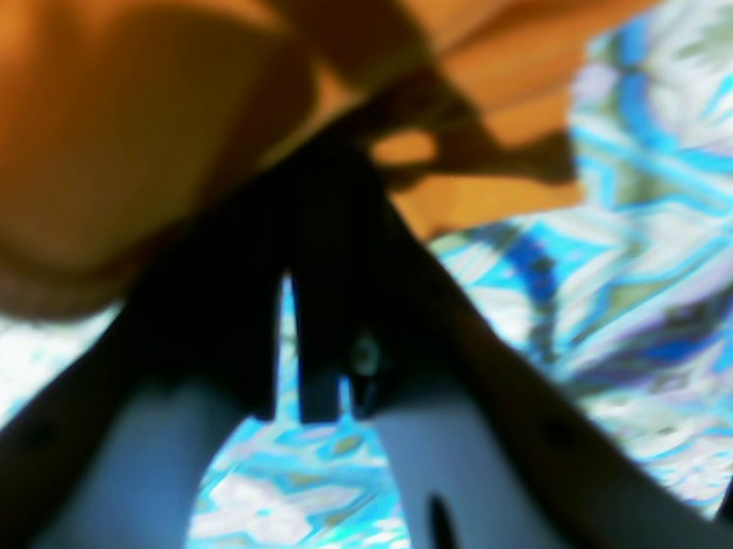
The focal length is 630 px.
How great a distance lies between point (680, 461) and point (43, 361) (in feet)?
0.934

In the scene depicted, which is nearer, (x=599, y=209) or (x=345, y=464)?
(x=599, y=209)

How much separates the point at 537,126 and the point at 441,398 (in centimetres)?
9.6

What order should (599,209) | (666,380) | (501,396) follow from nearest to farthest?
1. (501,396)
2. (599,209)
3. (666,380)

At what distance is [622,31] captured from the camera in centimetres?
14.3

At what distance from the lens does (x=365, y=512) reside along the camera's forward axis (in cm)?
30.8

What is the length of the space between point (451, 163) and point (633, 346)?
12.2 cm

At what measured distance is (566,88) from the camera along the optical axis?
14.8 centimetres

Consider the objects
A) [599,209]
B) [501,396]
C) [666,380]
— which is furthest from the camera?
[666,380]

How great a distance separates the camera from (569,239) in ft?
0.618

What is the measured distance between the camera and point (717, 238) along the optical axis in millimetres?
199

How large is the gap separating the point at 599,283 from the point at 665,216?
0.029 m

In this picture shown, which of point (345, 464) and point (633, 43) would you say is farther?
point (345, 464)

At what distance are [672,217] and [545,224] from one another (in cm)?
4.0

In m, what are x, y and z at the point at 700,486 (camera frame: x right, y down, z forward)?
(0.169, 0.107, 0.340)

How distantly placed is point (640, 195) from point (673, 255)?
0.033m

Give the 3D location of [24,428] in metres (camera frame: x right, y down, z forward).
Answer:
(-0.035, 0.016, 0.062)

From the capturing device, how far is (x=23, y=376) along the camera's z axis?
0.659 feet

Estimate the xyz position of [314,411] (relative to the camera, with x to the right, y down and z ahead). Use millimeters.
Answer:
(-8, 21, 100)

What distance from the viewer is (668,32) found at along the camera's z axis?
0.479 feet

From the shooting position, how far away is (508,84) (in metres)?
0.138

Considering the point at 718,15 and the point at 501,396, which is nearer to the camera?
the point at 501,396

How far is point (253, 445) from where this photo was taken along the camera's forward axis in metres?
0.249
